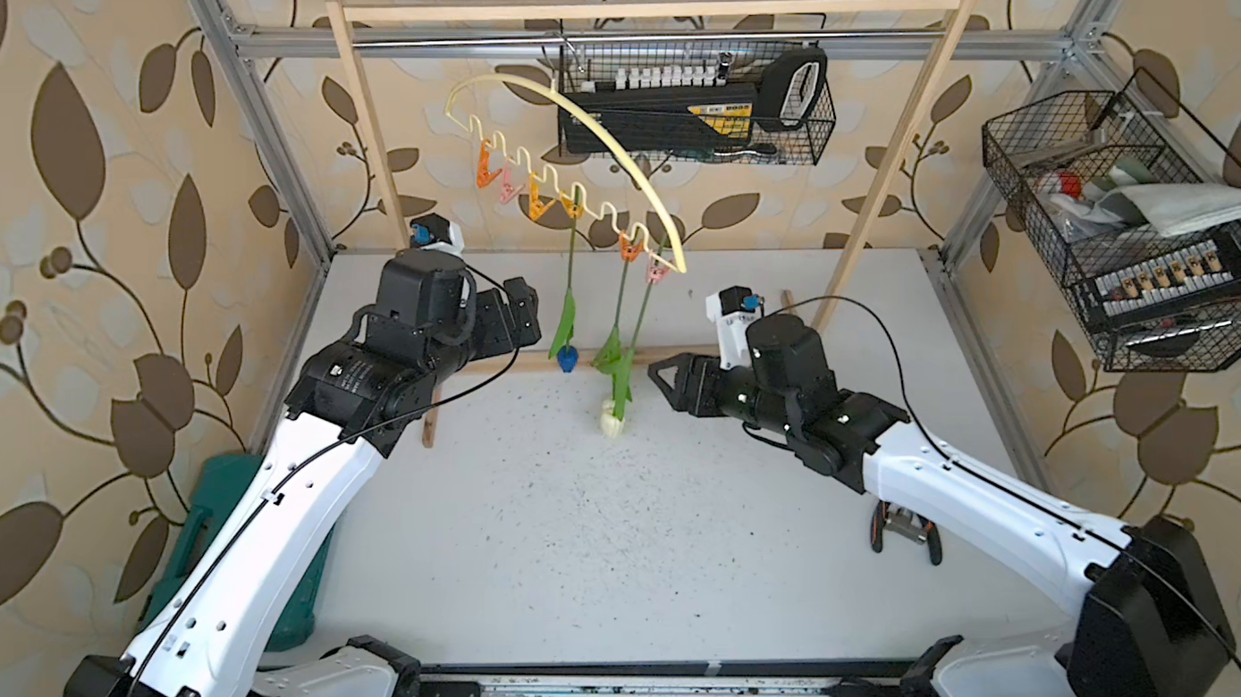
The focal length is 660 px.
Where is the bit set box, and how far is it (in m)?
(1209, 269), 0.663 m
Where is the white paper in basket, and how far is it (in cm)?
(1167, 211), 63.9 cm
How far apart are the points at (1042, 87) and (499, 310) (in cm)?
89.8
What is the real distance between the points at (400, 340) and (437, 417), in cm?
51.9
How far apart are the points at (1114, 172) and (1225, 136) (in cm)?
9.9
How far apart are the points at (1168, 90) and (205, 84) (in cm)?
122.7
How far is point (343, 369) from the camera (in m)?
0.479
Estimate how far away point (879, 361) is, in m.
1.077
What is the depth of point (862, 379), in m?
1.057
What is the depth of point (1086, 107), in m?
0.935
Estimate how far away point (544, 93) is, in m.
0.712
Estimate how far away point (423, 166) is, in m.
1.121
